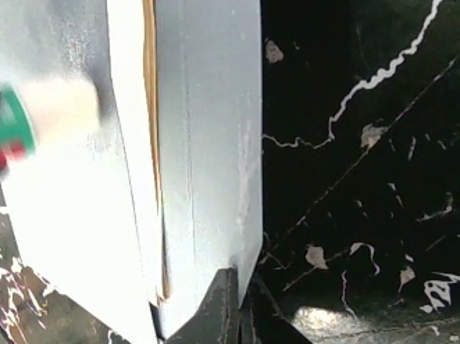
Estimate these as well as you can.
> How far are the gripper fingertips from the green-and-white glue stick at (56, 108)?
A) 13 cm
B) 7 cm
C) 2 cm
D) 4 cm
B
